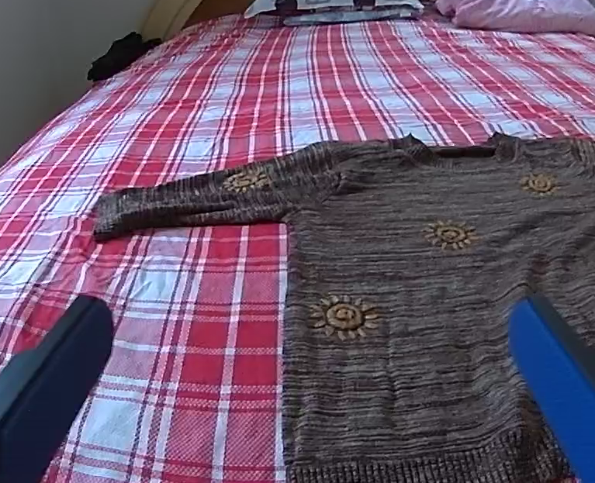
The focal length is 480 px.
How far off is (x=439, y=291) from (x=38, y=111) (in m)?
2.045

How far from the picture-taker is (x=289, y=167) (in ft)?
2.049

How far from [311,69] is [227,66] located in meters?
0.242

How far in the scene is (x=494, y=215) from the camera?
49.8cm

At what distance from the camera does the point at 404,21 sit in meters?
1.515

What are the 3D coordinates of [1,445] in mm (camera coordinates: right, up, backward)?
(-51, -38, -66)

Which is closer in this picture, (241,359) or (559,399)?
(559,399)

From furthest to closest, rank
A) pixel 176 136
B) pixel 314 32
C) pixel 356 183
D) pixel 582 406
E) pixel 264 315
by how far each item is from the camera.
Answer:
1. pixel 314 32
2. pixel 176 136
3. pixel 356 183
4. pixel 264 315
5. pixel 582 406

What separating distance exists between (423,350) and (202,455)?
0.180 metres

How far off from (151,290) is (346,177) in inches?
10.56

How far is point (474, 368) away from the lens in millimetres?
330

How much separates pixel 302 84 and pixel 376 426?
82.1 cm

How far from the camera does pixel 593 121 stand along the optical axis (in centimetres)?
68.4

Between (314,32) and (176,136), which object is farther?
(314,32)

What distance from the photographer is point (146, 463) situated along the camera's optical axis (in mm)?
295

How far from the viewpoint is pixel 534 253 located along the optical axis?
1.392ft

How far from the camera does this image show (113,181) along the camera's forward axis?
0.647m

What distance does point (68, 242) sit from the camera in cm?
51.5

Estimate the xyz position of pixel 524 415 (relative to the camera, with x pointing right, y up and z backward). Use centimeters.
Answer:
(14.7, -12.1, -27.5)

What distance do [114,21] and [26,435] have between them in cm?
229.6

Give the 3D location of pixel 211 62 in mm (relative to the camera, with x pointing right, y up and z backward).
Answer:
(-239, 484, -1217)

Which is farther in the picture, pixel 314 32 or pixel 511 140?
pixel 314 32

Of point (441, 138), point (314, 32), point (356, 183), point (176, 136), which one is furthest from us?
point (314, 32)
